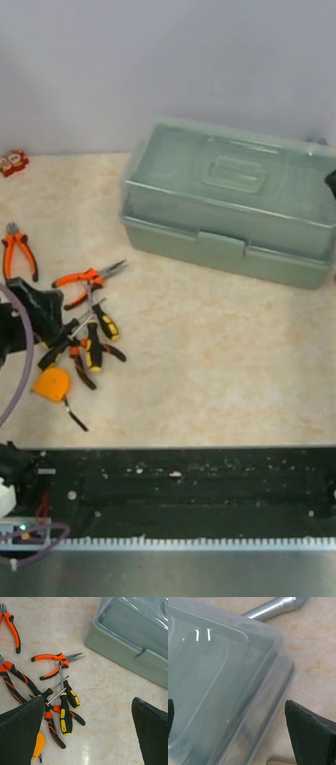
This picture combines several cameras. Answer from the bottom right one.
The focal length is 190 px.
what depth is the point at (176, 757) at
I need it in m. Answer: 0.170 metres
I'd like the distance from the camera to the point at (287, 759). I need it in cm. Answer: 33.6 centimetres
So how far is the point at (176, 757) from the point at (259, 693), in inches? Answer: 4.0 inches
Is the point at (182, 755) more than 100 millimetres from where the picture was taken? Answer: Yes
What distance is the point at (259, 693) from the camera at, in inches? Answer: 7.6 inches
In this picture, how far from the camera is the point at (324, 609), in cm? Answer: 41.7 centimetres
